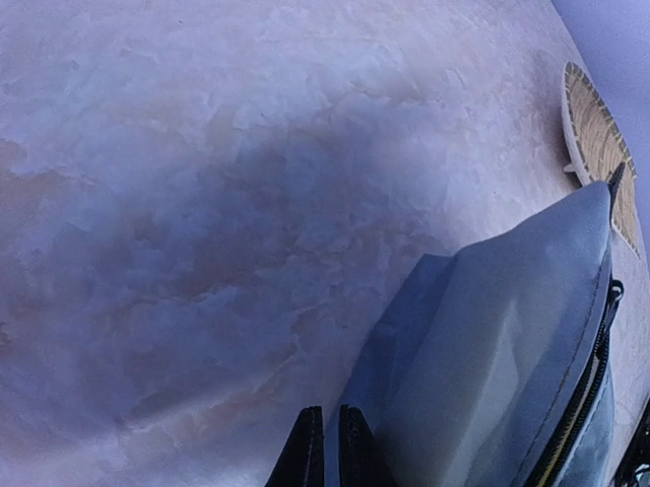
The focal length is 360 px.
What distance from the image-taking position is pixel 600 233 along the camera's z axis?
0.087 meters

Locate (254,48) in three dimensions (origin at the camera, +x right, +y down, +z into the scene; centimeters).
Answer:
(-3.5, -9.6, 15.5)

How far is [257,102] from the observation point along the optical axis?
0.152 metres

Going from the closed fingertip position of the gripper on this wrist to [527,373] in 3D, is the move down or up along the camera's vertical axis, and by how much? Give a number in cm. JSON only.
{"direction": "up", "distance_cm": 1.8}

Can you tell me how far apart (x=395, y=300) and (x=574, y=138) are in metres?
0.210

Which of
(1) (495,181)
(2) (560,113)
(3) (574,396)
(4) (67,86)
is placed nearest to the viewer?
(3) (574,396)

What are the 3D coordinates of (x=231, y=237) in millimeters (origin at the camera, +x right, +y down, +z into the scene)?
(-38, -3, 139)

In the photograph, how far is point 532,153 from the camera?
254mm

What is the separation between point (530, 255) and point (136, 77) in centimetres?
16.5

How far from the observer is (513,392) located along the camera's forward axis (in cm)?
7.5

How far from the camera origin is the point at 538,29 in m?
0.332

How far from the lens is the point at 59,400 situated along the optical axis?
98mm

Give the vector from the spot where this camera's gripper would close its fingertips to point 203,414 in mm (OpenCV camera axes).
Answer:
(-49, 15, 29)

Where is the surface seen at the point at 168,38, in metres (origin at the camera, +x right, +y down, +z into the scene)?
(-0.073, -0.095, 0.136)

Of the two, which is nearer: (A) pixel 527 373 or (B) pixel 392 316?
(A) pixel 527 373

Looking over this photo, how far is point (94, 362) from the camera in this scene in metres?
0.108

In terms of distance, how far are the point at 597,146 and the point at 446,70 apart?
0.806 ft

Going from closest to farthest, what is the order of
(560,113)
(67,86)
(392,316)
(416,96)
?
1. (67,86)
2. (392,316)
3. (416,96)
4. (560,113)

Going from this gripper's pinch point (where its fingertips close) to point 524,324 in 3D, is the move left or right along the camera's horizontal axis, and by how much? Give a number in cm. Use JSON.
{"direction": "right", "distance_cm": 5.2}

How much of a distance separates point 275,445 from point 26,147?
6.28 inches

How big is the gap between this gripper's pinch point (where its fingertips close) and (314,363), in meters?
0.052

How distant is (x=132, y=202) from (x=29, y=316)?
60 mm

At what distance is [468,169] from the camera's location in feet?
0.687

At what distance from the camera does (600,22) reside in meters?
0.396

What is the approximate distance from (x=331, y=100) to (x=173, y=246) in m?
0.104

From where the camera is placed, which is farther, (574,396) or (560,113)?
(560,113)

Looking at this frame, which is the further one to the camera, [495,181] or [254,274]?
[495,181]
